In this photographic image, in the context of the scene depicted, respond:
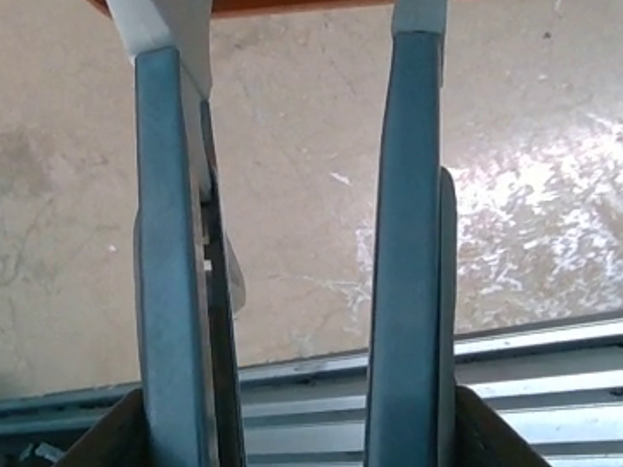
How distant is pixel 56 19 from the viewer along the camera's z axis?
30.9 cm

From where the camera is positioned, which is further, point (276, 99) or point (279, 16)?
point (276, 99)

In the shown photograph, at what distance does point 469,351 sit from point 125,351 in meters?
0.220

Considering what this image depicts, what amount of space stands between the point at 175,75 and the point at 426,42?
1.37 inches

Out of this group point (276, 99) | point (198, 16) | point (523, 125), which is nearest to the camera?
point (198, 16)

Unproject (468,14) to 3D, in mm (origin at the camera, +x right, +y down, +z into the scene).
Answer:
(55, -77, 235)

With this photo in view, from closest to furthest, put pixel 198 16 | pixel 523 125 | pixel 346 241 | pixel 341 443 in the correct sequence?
pixel 198 16 < pixel 523 125 < pixel 346 241 < pixel 341 443

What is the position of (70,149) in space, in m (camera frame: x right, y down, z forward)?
(-0.127, -0.044, 0.351)

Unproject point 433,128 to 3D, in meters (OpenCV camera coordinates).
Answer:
(0.016, -0.013, 0.087)

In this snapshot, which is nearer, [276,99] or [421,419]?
[421,419]

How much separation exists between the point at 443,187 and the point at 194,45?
4.3 centimetres

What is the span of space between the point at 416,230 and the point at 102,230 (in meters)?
0.318

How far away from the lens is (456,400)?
8.7cm

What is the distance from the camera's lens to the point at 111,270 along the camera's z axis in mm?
390

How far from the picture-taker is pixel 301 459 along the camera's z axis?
0.413 metres

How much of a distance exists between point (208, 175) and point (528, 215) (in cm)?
19.8

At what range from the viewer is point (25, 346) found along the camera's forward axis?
47.5cm

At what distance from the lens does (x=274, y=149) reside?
0.299 m

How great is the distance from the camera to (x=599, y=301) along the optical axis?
27.5 cm

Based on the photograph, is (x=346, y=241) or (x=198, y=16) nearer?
(x=198, y=16)

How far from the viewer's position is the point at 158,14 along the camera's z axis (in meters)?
0.094

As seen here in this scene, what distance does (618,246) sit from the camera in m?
0.259

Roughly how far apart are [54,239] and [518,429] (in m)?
0.274
